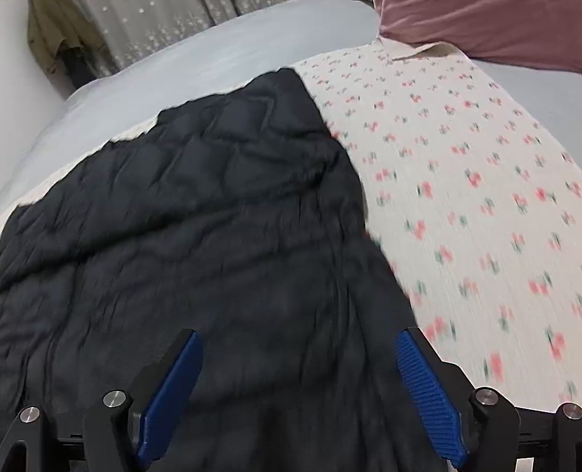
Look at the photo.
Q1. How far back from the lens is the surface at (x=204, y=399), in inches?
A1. about 6.8 in

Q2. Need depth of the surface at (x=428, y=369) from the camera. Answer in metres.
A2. about 0.082 m

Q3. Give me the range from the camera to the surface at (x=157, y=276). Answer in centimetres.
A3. about 25.5 cm

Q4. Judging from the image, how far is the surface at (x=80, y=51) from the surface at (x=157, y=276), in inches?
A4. about 95.6 in

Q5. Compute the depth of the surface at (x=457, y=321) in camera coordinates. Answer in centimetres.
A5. about 18.2 cm

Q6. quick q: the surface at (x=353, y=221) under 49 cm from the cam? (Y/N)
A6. Y

